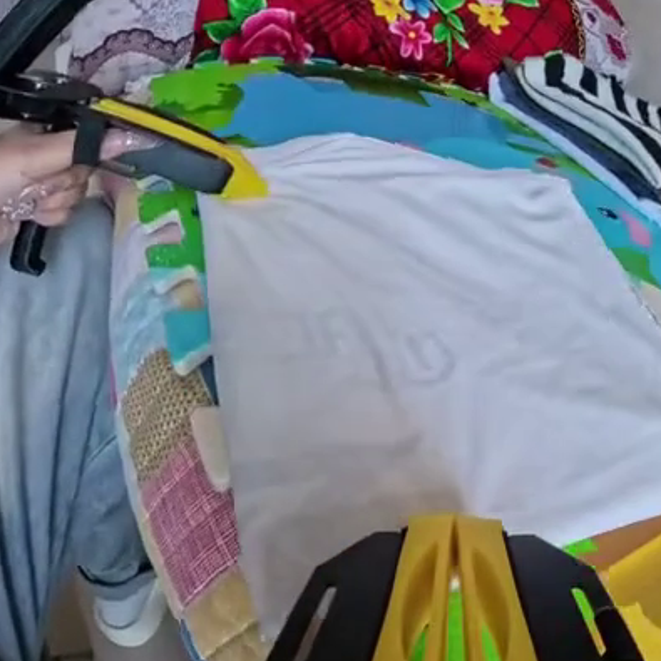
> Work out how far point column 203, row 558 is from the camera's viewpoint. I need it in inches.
8.9 in.
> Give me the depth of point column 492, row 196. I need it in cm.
44.4 cm.
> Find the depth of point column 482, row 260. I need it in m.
0.368 m.
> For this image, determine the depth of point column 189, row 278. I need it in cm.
34.9 cm.
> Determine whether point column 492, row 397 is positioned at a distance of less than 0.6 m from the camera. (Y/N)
Y.
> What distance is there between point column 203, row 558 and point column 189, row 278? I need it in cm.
19.7 cm.
